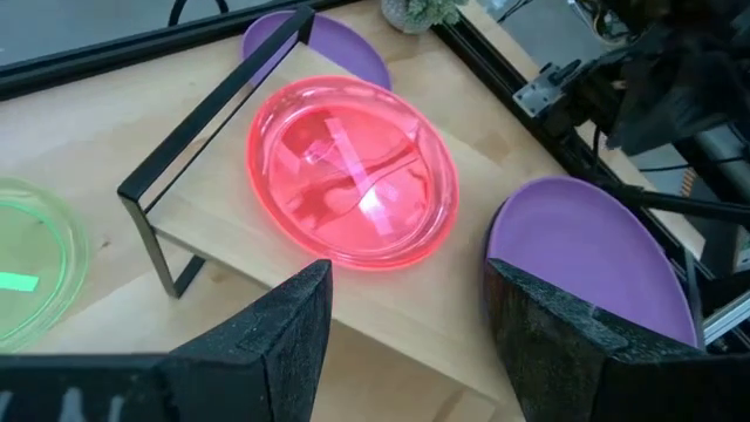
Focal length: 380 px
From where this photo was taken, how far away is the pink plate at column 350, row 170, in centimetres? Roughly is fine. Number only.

28

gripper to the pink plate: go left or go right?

left

